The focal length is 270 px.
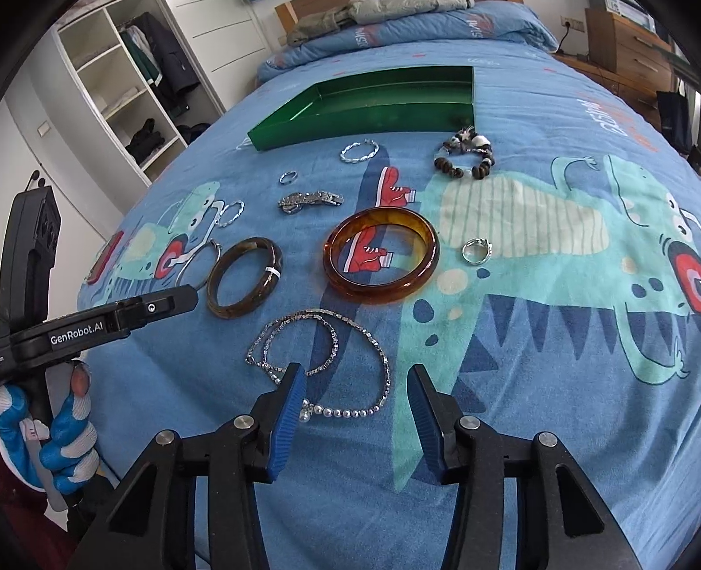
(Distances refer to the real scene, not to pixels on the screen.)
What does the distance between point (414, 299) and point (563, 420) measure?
0.362 ft

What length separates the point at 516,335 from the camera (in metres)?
0.12

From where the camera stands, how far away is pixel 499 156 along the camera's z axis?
0.653ft

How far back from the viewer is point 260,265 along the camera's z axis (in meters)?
0.22

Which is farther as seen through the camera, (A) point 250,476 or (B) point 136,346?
(B) point 136,346

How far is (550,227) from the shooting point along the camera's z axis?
0.15 meters

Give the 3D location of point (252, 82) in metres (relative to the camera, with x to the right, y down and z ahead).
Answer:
(-0.681, -1.405, 1.418)

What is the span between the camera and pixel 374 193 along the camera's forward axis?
0.713 feet

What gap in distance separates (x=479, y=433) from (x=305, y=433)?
0.352 feet

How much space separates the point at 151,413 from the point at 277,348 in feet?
0.53

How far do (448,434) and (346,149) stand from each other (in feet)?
0.91

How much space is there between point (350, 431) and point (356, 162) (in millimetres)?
231

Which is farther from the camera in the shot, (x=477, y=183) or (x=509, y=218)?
(x=477, y=183)

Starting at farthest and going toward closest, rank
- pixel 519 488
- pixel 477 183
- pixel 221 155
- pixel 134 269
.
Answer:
pixel 221 155, pixel 134 269, pixel 477 183, pixel 519 488

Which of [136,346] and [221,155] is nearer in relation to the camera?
[136,346]

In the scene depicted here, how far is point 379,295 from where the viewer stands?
16.1 centimetres

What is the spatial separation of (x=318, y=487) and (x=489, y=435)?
0.10 meters

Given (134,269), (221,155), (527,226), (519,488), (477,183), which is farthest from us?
(221,155)

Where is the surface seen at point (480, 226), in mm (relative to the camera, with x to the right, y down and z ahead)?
(88, -41, 168)

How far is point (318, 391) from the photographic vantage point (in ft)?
0.50

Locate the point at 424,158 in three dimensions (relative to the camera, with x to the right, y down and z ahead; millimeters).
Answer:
(66, -116, 223)

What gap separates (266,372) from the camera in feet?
0.55

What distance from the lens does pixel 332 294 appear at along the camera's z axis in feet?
0.58
